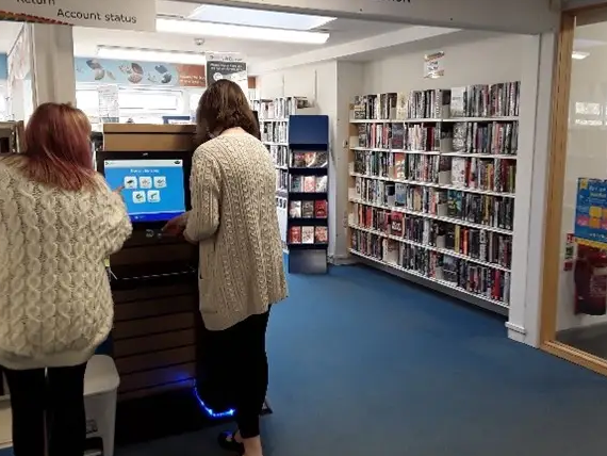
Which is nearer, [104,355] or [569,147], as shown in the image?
[104,355]

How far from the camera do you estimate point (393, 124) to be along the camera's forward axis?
19.5 ft

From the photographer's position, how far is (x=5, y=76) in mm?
7951

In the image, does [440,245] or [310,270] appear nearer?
[440,245]

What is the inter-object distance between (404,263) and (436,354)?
1.94 m

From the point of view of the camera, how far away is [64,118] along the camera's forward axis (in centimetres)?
198

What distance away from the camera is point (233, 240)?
2339 millimetres

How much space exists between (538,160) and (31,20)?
3265mm

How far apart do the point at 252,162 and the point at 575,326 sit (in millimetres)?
3043

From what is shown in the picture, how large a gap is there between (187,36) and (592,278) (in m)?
4.60

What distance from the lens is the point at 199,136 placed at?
259 centimetres

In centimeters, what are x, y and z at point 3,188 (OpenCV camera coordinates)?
(-95, -13, 184)

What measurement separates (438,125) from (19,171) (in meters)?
4.15

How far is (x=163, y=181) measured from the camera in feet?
9.23

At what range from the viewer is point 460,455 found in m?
2.77

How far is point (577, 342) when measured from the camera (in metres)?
4.10

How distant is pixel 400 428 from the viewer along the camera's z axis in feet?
9.90

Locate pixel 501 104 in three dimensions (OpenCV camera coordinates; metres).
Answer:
(1.61, -1.00, 4.64)

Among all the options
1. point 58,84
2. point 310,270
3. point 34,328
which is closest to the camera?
point 34,328

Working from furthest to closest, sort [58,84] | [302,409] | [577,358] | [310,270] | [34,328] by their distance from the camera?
[310,270]
[577,358]
[302,409]
[58,84]
[34,328]

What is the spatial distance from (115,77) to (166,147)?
627cm

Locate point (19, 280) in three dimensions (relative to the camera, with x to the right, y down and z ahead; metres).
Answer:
(-0.91, 0.17, 1.86)

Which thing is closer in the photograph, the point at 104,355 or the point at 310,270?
the point at 104,355
